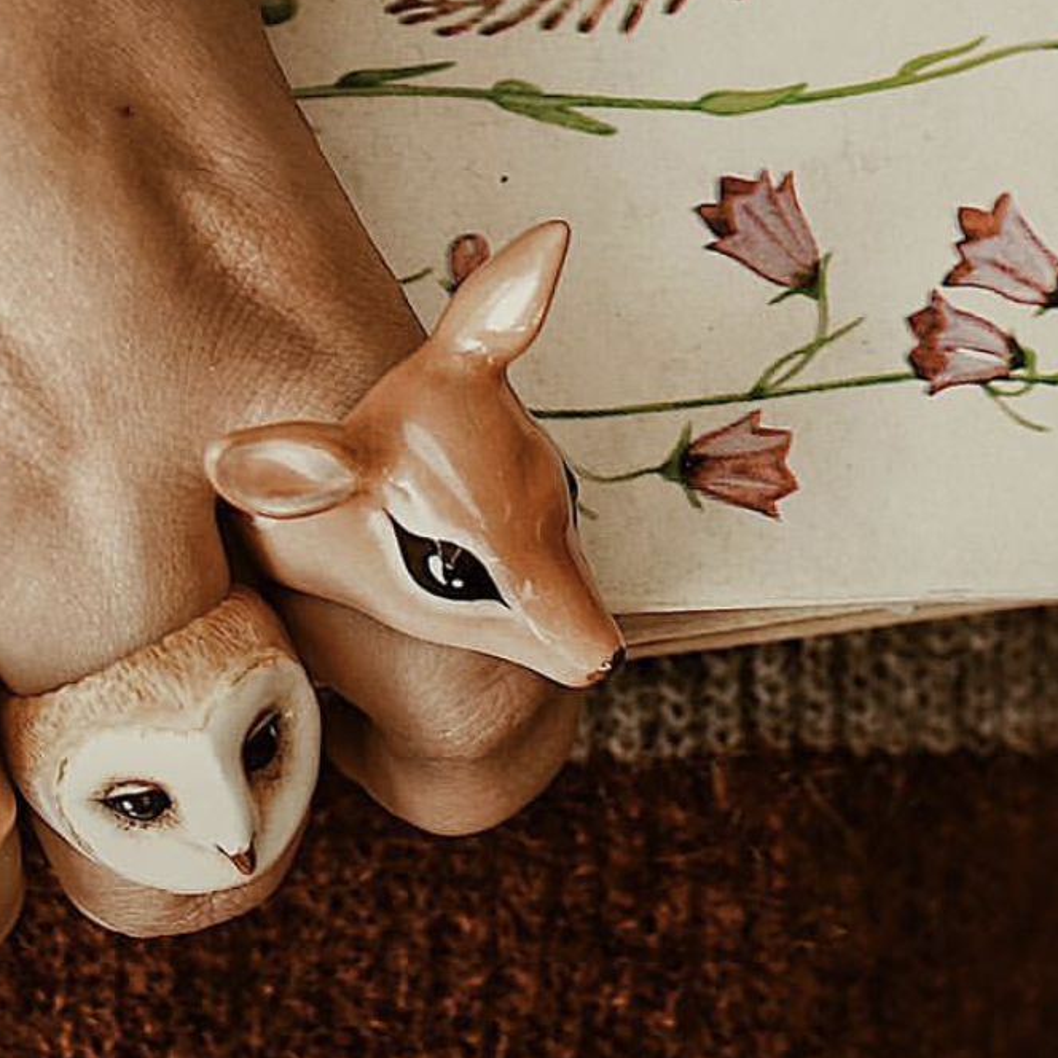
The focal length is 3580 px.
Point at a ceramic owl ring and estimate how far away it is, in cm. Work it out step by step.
Position in the image: (176, 759)
Edges: (40, 824), (311, 692)
Apparent span = sqrt((311 - 40)^2 + (824 - 692)^2) = 301 px
Real span: about 2.3 cm
Depth = focal length * real span / apparent span = 3580 * 2.3 / 301 = 27.4 cm
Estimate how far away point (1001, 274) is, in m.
0.309
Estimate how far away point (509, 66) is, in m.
0.310
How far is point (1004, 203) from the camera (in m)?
0.310
